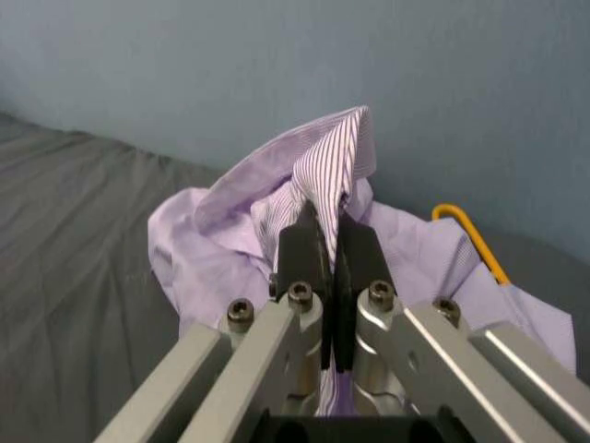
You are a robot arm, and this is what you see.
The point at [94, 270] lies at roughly 41.9 centimetres from the camera.
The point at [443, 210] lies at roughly 48.9 centimetres from the camera.
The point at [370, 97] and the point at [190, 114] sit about 40.5 centimetres from each other.
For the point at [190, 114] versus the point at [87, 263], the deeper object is the point at [190, 114].
